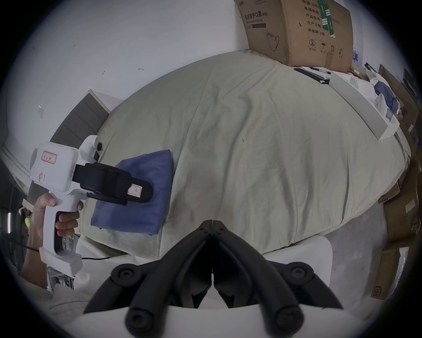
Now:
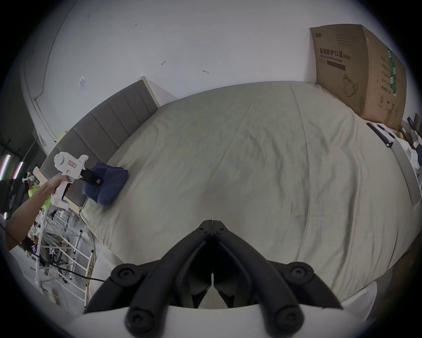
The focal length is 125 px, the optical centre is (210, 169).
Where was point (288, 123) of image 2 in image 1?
[191, 93]
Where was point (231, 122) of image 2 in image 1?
[149, 109]
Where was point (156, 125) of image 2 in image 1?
[105, 130]
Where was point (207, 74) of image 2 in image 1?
[143, 70]
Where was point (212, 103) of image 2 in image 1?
[144, 96]
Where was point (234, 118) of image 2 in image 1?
[152, 106]
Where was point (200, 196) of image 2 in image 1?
hidden
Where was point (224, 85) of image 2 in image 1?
[159, 75]
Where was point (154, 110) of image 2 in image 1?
[106, 117]
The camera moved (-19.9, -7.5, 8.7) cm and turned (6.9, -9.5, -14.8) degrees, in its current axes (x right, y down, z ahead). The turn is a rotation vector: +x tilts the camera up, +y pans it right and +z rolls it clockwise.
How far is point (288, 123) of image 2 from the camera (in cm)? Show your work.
Same point in image 1: (191, 93)
Lens distortion: too large to triangulate
Estimated depth: about 35.5 cm
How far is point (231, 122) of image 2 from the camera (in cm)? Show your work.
Same point in image 1: (149, 109)
Lens distortion: too large to triangulate
Estimated depth: about 45.2 cm
